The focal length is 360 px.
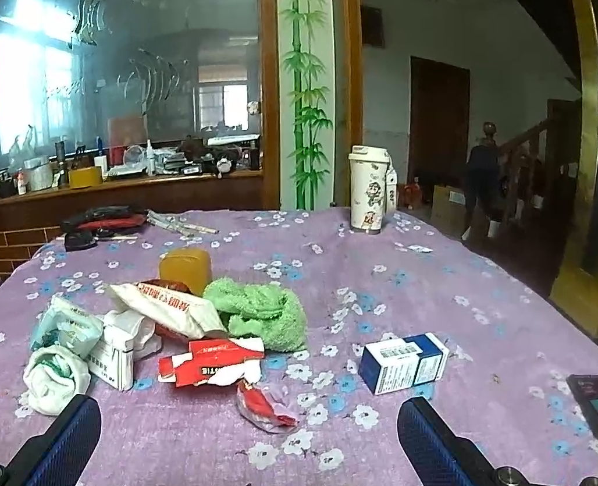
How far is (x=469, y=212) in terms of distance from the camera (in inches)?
123.48

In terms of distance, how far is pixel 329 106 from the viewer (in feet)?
3.782

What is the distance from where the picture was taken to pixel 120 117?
3.432ft

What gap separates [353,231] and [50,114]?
1.112 meters

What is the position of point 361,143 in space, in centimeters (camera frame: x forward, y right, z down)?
(106.4, 19.6, -30.8)

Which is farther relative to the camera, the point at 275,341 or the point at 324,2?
the point at 324,2

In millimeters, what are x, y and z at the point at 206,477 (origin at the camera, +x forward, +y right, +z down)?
(201, -60, 160)

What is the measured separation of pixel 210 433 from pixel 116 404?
0.304ft

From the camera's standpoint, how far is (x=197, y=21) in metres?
0.994

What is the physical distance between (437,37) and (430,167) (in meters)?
1.869

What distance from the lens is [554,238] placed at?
2519 mm

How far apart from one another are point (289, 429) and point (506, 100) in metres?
5.612

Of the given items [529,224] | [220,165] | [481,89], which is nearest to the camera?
[220,165]

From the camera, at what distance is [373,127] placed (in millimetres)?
4302

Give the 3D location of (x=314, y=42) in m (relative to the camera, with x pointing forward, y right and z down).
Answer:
(1.073, 0.075, -0.679)

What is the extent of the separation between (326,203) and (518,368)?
38.68 inches

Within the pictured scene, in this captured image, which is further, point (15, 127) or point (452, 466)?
point (15, 127)

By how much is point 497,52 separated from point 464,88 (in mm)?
911

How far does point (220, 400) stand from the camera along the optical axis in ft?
0.912

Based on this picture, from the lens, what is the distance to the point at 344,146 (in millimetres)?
1124

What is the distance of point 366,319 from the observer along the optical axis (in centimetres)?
41.9

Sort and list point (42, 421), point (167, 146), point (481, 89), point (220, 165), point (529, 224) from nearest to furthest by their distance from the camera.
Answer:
point (42, 421), point (220, 165), point (167, 146), point (529, 224), point (481, 89)

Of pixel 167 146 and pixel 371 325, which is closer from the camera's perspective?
pixel 371 325
